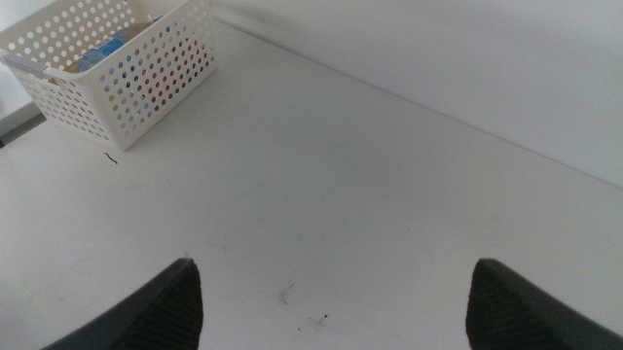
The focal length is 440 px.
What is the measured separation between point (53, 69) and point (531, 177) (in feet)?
2.04

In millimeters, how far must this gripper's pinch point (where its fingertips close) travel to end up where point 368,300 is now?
387

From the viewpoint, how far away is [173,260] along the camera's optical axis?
1.712ft

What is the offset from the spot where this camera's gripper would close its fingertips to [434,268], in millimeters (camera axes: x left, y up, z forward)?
(-136, -78, 393)

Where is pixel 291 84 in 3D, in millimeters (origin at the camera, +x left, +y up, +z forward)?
(33, 151, 732)

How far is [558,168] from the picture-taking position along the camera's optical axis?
606 mm

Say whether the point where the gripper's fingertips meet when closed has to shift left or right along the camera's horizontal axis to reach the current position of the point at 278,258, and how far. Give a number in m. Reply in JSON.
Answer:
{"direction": "left", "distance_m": 0.045}

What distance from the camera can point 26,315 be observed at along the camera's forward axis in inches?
18.93

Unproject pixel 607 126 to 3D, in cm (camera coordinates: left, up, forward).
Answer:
(-35.0, 5.7, 52.2)

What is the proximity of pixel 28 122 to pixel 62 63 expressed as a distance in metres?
0.11

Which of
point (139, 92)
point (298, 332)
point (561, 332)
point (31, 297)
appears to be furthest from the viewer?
point (139, 92)

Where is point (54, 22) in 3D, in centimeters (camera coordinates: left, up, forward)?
(36.2, 21.5, 62.4)

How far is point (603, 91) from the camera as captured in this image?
1.640 ft

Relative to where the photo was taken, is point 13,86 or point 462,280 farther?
point 13,86

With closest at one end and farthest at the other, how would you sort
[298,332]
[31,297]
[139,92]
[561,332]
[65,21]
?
[561,332] → [298,332] → [31,297] → [139,92] → [65,21]

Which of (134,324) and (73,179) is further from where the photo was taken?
(73,179)

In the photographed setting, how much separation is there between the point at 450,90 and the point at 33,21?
22.95 inches

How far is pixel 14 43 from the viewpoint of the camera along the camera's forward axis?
587 mm

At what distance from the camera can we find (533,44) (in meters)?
0.52

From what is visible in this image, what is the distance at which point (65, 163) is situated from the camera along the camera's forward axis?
24.63 inches

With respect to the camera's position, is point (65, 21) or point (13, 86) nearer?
point (65, 21)

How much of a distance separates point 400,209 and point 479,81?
205mm

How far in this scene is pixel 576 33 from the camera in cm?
47.8

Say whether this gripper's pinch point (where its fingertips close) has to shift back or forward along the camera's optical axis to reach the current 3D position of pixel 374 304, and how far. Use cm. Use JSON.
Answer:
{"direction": "forward", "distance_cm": 36.4}

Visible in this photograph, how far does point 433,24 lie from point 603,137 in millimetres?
250

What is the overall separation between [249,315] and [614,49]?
48.0 cm

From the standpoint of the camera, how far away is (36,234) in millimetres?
550
